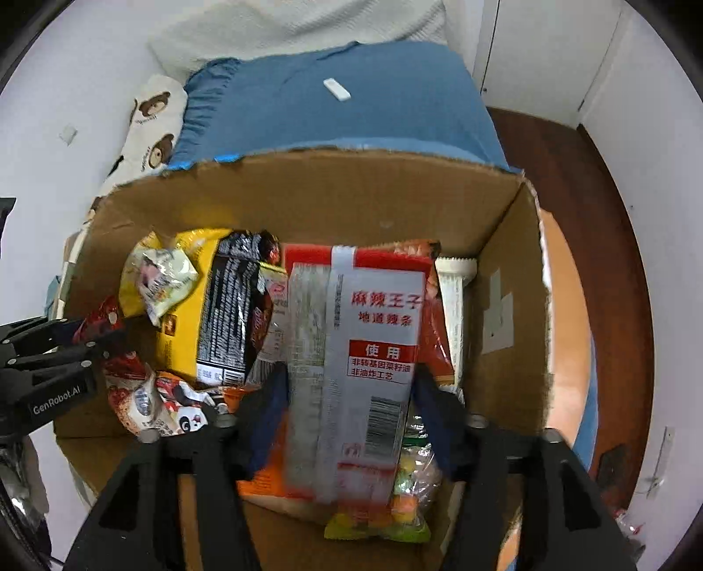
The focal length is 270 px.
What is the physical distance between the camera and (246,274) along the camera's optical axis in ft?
0.64

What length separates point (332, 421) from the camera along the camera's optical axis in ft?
0.40

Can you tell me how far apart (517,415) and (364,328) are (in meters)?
0.09

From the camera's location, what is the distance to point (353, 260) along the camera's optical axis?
0.12 m

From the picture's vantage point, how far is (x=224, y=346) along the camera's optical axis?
184mm

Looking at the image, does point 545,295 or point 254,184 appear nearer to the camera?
point 545,295

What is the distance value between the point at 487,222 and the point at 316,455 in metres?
0.17

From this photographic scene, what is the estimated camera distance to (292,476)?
12.7 centimetres

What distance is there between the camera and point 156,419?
0.543 feet

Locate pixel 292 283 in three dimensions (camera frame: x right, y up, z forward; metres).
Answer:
(-0.026, 0.006, 0.127)

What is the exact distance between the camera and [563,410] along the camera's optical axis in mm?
141

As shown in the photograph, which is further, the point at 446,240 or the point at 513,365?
the point at 446,240

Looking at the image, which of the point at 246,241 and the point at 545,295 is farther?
the point at 246,241

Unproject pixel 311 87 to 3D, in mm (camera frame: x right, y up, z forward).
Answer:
(-131, 768, 768)

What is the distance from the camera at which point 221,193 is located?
0.540ft

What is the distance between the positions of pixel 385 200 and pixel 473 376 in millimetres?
126

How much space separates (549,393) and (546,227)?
19.7cm

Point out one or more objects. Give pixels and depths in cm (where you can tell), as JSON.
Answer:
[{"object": "box", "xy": [352, 193], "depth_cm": 15.1}, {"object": "tall red-and-silver packet", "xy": [356, 352], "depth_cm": 11.9}, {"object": "dark wooden floor", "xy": [615, 264]}]
